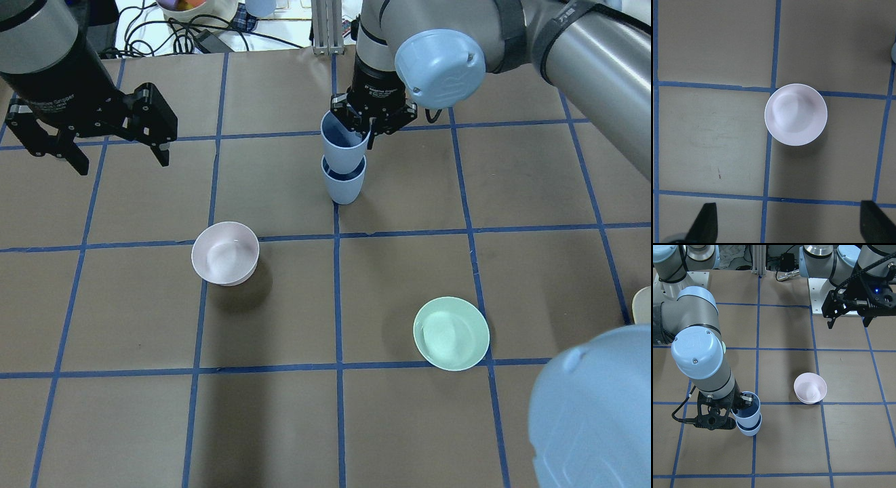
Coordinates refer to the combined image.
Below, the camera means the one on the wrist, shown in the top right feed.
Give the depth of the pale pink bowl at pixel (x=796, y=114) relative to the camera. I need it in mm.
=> 487 millimeters
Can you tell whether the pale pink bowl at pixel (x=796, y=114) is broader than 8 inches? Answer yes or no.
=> no
